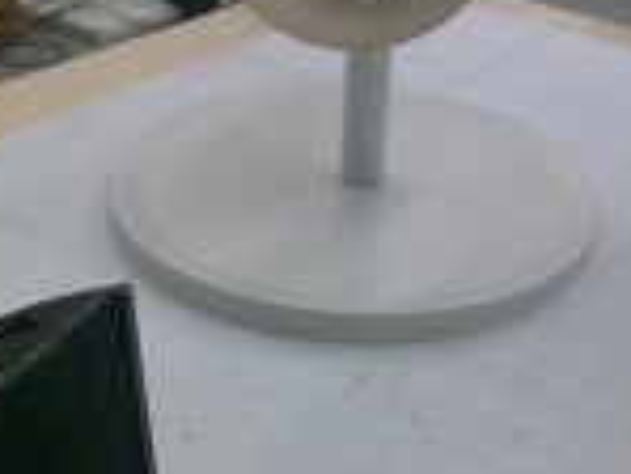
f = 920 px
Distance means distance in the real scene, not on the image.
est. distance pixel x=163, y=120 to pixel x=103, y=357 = 376 mm.
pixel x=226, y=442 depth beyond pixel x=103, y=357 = 201 mm.
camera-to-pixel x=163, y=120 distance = 455 mm.
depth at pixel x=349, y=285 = 340 mm.
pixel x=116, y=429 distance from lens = 91 mm.
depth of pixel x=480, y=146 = 442 mm.
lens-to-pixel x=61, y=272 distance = 368 mm.
